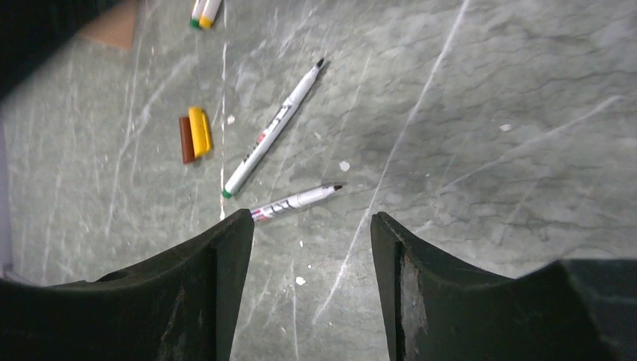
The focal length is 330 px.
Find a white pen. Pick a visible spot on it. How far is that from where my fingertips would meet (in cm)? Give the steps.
Where the fingertips would meet: at (311, 220), depth ≈ 14.9 cm
White pen: at (266, 138), depth ≈ 24.3 cm
Forward = object depth - fingertip depth = 24.3 - 14.9 = 9.4 cm
Right of the fingertips ≈ -3.7 cm
Down from the fingertips ≈ -4.9 cm
Distance = √(forward² + right² + down²) = √(9.4² + (-3.7)² + (-4.9)²) = 11.2 cm
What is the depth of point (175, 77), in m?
0.30
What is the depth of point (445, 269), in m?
0.08
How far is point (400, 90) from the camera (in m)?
0.20
